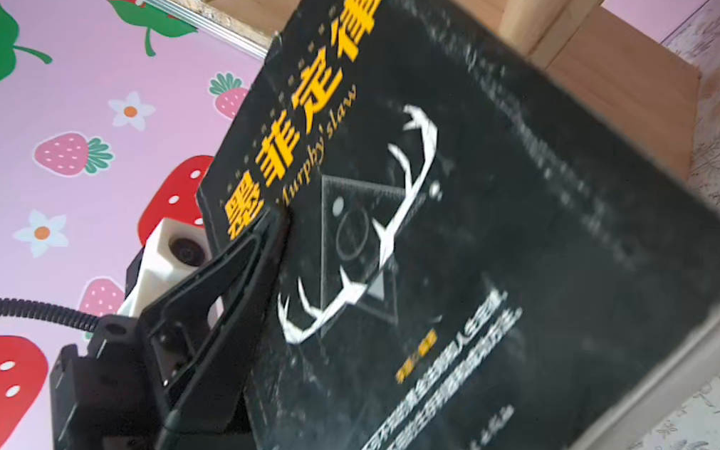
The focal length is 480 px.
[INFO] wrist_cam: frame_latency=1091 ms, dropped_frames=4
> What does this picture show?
A robot gripper is next to a worn book with Chinese writing and an antler design on its cover, with a strawberry-patterned surface behind it.
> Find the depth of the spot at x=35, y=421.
about 710 millimetres
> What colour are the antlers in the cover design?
The antlers are white.
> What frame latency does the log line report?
1091 ms
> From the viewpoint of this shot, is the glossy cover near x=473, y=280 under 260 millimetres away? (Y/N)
Y
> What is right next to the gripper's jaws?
A book is right next to the gripper's jaws.
